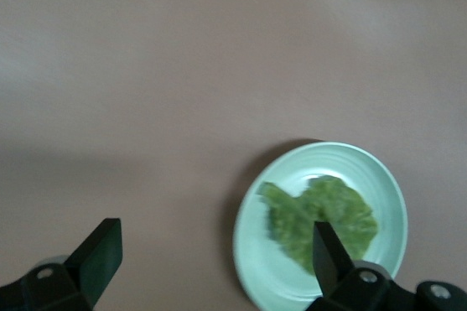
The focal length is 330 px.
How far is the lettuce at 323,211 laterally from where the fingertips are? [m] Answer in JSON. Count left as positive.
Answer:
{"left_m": -0.10}
